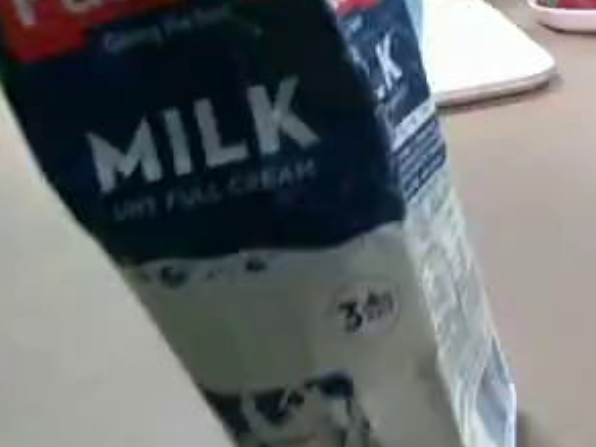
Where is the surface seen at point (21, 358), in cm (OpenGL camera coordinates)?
(-11.5, -5.7, -35.7)

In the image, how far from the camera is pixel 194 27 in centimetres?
14.5

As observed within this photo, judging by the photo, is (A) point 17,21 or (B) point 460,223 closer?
(A) point 17,21

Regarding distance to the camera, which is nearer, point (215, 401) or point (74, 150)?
point (74, 150)

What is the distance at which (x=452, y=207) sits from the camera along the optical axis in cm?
20.9

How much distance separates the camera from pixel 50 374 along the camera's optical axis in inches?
13.36

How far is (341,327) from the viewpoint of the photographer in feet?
0.55

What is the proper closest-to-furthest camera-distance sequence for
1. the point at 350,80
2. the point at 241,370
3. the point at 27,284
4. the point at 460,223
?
the point at 350,80, the point at 241,370, the point at 460,223, the point at 27,284

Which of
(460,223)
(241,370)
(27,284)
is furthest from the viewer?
(27,284)

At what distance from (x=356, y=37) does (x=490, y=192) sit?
267 mm

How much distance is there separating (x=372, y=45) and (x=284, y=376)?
0.240 feet

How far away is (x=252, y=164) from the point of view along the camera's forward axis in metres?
0.15

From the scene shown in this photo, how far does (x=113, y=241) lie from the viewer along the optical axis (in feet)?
0.55

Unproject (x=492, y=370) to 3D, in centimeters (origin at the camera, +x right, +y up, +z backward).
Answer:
(5.6, -4.2, -22.2)

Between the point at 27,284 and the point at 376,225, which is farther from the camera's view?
the point at 27,284

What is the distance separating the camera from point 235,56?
0.478 feet

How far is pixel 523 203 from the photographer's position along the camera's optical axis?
1.249ft

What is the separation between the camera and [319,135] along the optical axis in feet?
0.49

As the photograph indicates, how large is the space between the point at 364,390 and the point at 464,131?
343 millimetres

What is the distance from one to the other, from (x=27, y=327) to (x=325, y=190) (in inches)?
10.41

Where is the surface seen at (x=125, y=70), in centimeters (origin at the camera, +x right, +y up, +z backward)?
(-3.1, 2.8, -15.1)

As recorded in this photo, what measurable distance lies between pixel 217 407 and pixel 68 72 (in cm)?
7.9

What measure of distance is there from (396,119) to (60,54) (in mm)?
66
